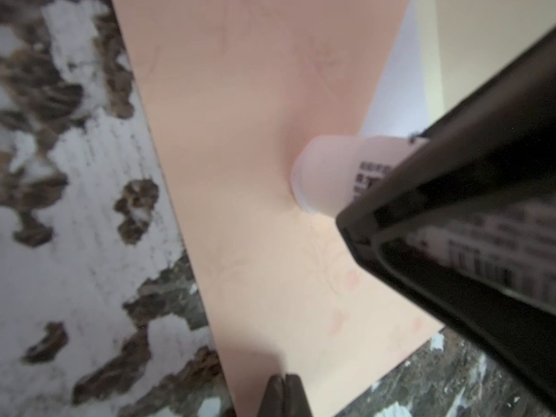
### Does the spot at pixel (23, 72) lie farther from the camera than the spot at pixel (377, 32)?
No

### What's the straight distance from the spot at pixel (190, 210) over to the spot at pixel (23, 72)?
42 millimetres

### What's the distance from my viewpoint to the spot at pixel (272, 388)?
82 millimetres

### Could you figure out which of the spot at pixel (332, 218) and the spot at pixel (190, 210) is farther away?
The spot at pixel (332, 218)

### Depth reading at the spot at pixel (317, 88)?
94 millimetres

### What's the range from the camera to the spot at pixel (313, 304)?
101 millimetres

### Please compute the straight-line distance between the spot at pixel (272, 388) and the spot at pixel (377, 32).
109 millimetres

